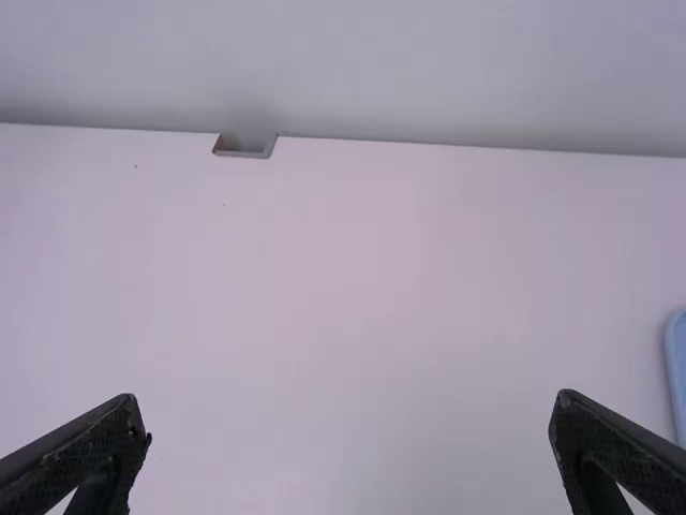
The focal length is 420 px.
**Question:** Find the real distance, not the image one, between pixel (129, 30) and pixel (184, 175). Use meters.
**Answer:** 0.139 metres

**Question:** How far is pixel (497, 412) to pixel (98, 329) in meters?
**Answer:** Around 0.312 metres.

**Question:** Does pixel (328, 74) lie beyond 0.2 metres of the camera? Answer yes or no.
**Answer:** yes

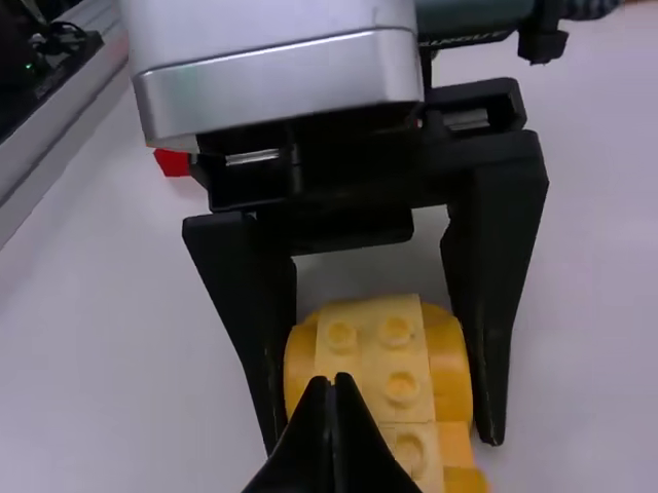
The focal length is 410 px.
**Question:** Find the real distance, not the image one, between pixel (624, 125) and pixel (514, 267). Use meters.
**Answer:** 0.169 metres

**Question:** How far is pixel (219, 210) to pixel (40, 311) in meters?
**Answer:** Around 0.145 metres.

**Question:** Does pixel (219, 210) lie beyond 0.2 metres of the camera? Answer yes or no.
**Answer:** no

